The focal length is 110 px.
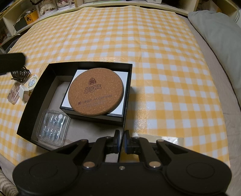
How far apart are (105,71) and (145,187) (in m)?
0.191

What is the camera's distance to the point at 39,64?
11.57 inches

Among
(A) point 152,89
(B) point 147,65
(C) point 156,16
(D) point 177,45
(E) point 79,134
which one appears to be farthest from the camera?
(C) point 156,16

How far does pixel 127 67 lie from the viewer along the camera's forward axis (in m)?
0.203

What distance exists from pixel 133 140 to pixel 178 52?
0.327 meters

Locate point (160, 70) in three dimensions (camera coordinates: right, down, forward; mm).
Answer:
(98, -88, 270)

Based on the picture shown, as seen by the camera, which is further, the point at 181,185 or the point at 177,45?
the point at 177,45

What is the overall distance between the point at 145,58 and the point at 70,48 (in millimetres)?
249

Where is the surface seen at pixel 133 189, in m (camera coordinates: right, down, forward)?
(0.004, 0.037, 0.038)

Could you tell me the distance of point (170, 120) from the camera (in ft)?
0.699

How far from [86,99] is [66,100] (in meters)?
0.042

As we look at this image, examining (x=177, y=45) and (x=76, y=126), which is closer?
(x=76, y=126)

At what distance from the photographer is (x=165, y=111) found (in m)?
0.223

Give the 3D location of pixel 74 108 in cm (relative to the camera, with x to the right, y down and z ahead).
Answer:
(-7.7, 0.7, 16.6)

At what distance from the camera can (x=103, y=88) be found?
18.1cm

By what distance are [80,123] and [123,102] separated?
101 millimetres

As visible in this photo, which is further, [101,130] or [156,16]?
[156,16]

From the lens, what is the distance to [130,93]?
0.242 metres

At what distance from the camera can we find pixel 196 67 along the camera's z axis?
27.8 centimetres

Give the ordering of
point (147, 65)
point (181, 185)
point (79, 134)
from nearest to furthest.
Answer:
1. point (181, 185)
2. point (79, 134)
3. point (147, 65)

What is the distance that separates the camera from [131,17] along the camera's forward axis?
37.9 cm

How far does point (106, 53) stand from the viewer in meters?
0.296

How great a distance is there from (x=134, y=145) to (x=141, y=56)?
0.263 metres
